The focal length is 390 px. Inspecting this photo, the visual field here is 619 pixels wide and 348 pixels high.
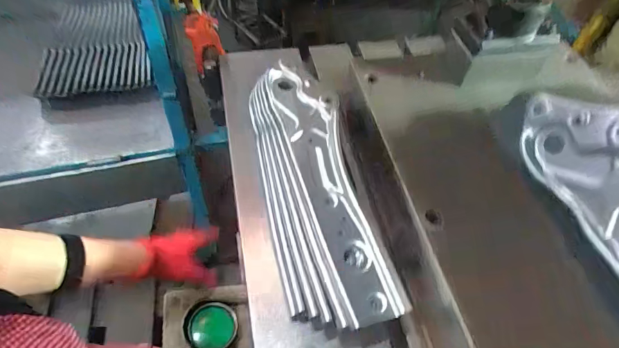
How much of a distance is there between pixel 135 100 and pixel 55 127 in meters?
0.210

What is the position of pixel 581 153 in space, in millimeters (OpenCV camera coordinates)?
(293, -22, 424)

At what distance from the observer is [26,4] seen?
124.4cm

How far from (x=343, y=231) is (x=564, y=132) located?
27.6cm

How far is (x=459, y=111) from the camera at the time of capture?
0.637m

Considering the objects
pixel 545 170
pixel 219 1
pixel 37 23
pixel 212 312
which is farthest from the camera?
pixel 219 1

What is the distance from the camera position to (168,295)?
0.640 m

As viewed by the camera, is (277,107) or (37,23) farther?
(37,23)

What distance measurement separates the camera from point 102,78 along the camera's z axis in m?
1.079

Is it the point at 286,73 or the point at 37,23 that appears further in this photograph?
the point at 37,23

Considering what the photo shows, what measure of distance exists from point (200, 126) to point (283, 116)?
1.479 ft

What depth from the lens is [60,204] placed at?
1016mm

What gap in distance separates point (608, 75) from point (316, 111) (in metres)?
0.681

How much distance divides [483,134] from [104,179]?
0.882 meters

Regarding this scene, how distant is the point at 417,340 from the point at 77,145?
3.005ft

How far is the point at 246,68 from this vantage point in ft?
2.638

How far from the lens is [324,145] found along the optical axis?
57.5 cm

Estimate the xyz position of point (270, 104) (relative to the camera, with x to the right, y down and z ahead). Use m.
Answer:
(-0.060, -0.106, 0.603)

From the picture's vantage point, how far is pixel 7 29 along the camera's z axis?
49.81 inches

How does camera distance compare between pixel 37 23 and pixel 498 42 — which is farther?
pixel 37 23

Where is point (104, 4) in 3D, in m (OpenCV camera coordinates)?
(-0.657, -0.541, 1.262)

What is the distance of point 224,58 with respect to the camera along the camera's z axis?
2.666 ft

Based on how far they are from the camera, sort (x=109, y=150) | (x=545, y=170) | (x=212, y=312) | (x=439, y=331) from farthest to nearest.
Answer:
(x=109, y=150), (x=212, y=312), (x=439, y=331), (x=545, y=170)
